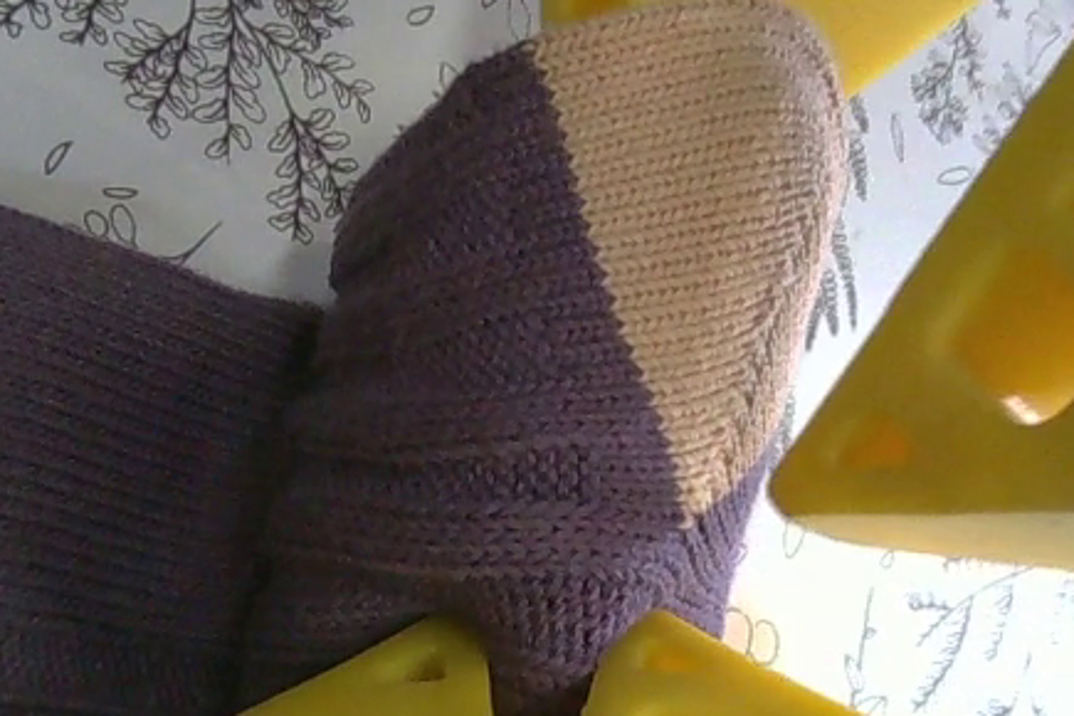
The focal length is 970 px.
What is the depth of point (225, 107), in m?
0.13
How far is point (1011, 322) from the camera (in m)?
0.07
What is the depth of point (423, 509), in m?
0.08
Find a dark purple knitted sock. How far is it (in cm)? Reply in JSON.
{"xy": [576, 260], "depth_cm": 8.3}
